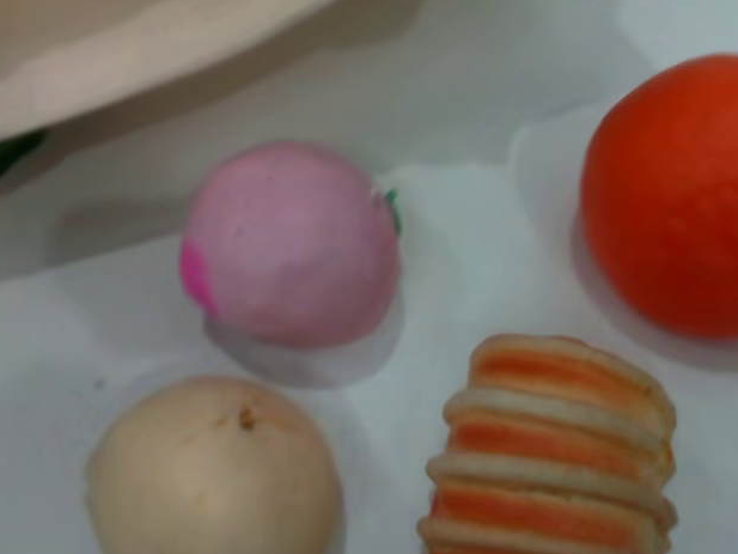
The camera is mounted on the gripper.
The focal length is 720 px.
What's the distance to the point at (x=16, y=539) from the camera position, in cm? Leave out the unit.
20.5

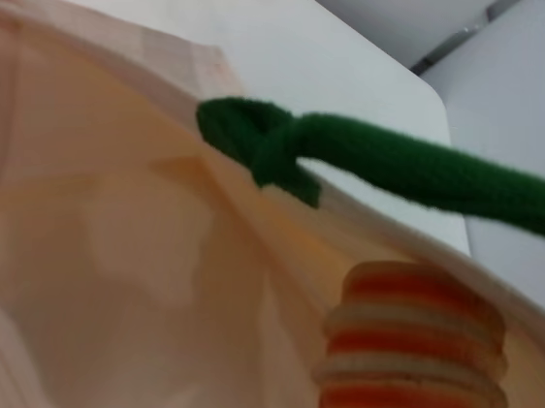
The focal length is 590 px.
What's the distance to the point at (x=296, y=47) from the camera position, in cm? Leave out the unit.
55.3

